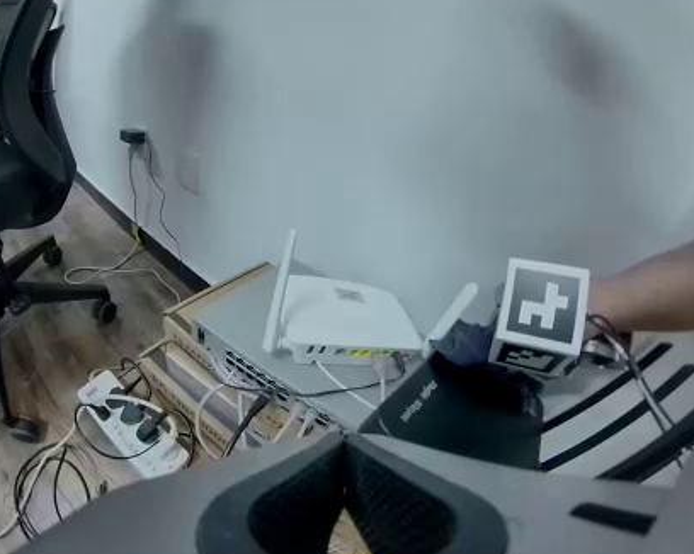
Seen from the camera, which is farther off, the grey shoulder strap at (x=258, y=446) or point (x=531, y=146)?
Not in this picture.

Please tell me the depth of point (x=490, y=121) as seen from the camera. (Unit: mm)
297

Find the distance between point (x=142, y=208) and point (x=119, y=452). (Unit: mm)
756

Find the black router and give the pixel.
(x=472, y=407)

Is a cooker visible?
No.

